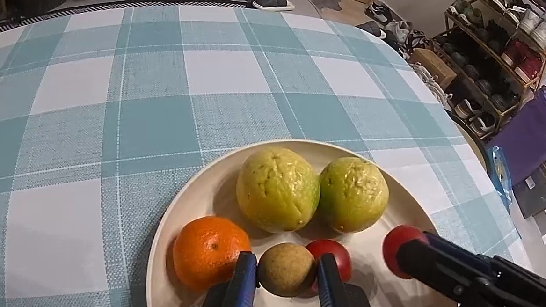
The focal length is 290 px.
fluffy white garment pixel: no fluffy white garment in view
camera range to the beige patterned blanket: not in the image
range to the shoe rack: 1034 mm
mandarin (x, y): (x=210, y=251)
